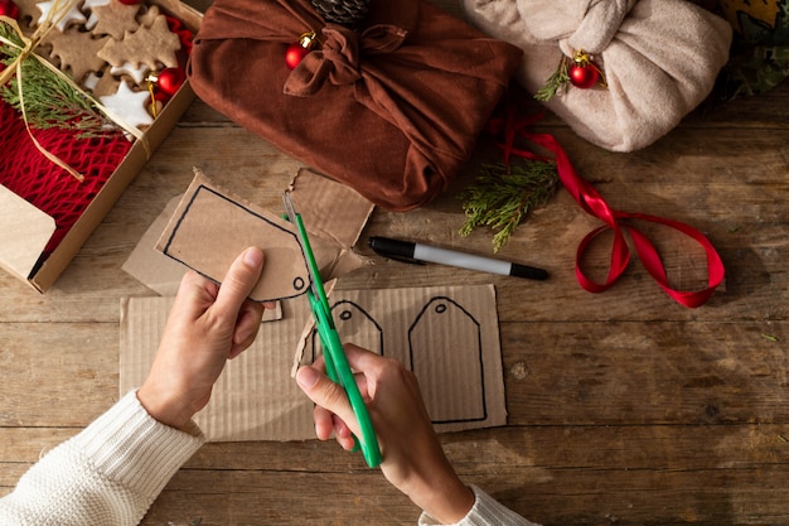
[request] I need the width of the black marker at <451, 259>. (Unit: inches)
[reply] 0.5
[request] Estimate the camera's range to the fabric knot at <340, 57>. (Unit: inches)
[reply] 32.2
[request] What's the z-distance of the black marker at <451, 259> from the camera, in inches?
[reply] 34.1
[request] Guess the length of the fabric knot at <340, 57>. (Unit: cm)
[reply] 9.6
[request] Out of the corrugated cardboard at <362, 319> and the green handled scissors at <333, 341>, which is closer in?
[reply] green handled scissors
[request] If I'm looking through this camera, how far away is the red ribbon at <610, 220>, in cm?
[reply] 86.3
